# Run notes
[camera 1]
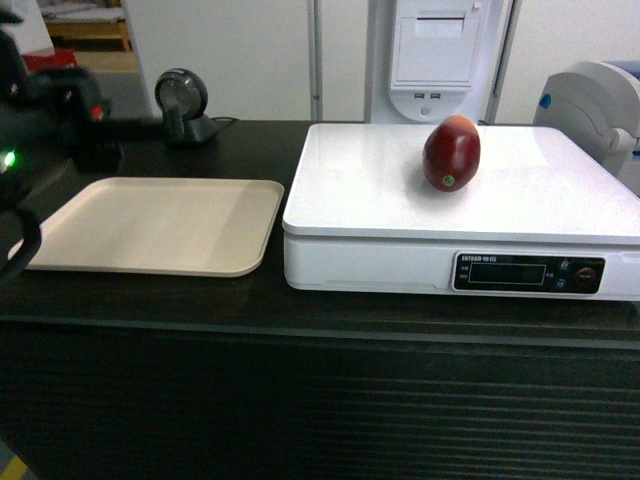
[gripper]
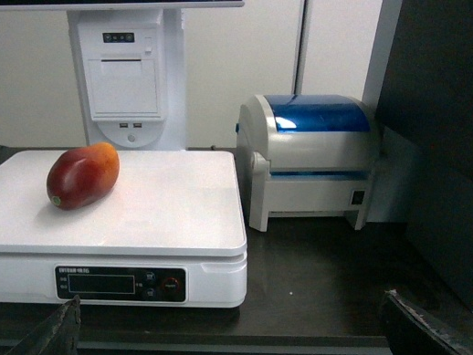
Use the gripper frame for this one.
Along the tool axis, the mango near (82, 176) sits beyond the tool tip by 29.7 centimetres.
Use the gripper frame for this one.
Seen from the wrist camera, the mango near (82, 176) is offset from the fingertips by 13.5 centimetres left.
